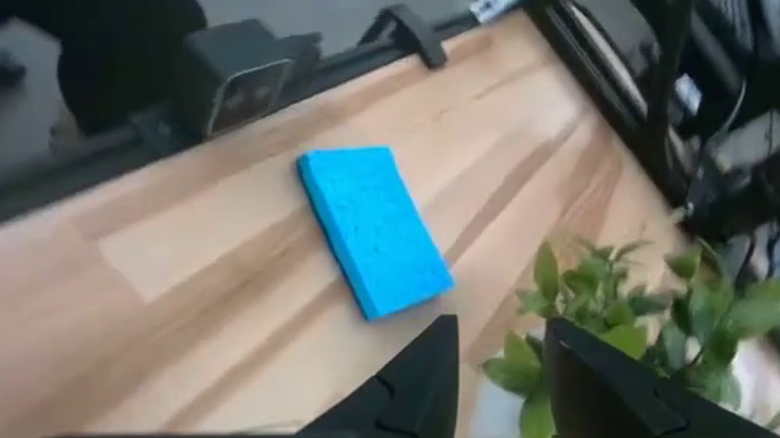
The light-blue sponge near [388, 256] is at a depth of 0.311 m.
The estimated length of the light-blue sponge near [388, 256] is 0.113 m.
